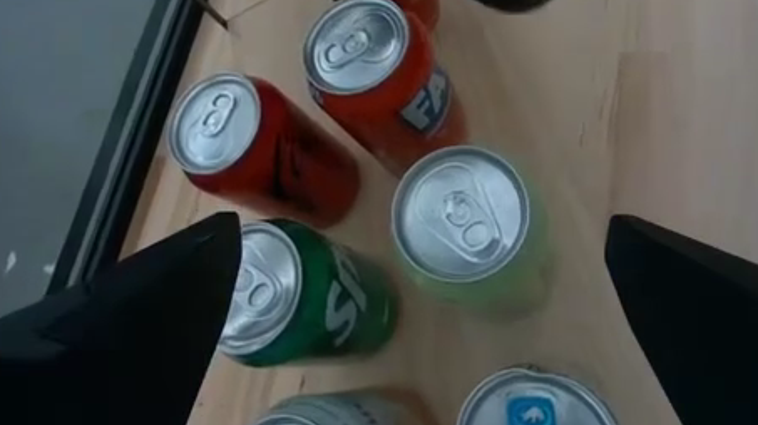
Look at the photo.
Q: Answer false or true: in the wrist camera view, the gripper is to the right of the brushed aluminium lid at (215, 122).
A: True.
Q: If you stood opposite the camera facing the lens, which side is the brushed aluminium lid on, left or right?
A: Right.
